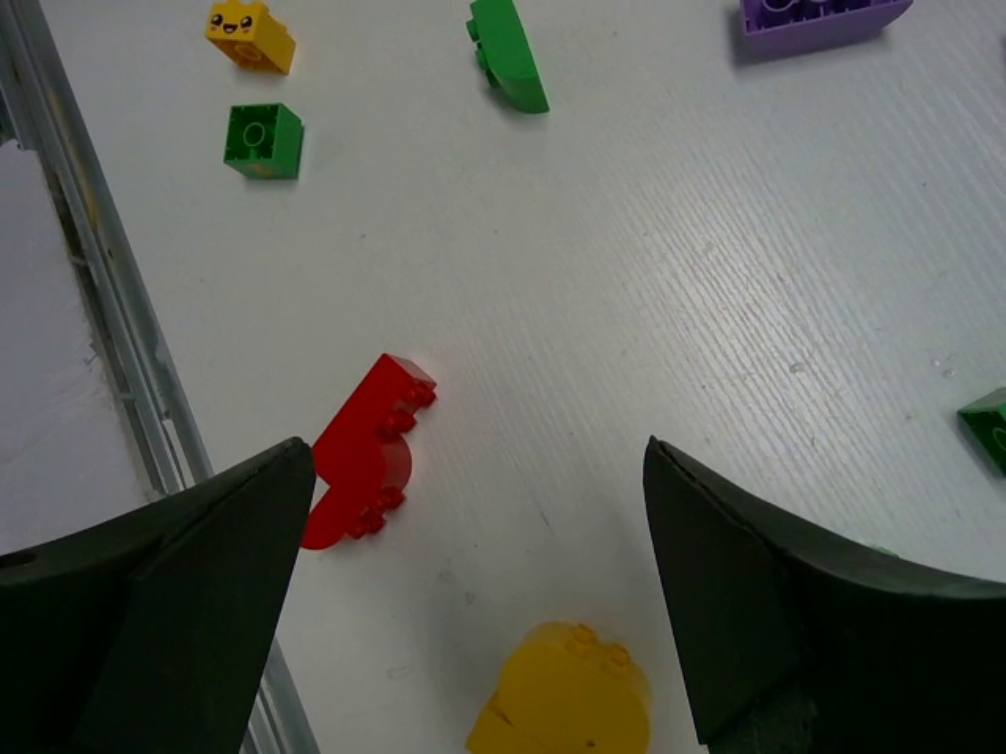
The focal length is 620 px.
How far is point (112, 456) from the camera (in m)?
0.35
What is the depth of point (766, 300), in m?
0.27
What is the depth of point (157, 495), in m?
0.35
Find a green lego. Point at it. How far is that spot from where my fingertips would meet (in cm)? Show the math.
Where the fingertips would meet: pixel (477, 454), depth ≈ 14.9 cm
Green lego: pixel (263, 132), depth ≈ 32.8 cm
Forward = object depth - fingertip depth = 32.8 - 14.9 = 17.9 cm
Right of the fingertips ≈ -12.3 cm
Down from the fingertips ≈ -15.3 cm
Straight-line distance = √(forward² + right² + down²) = √(17.9² + (-12.3)² + (-15.3)²) = 26.6 cm
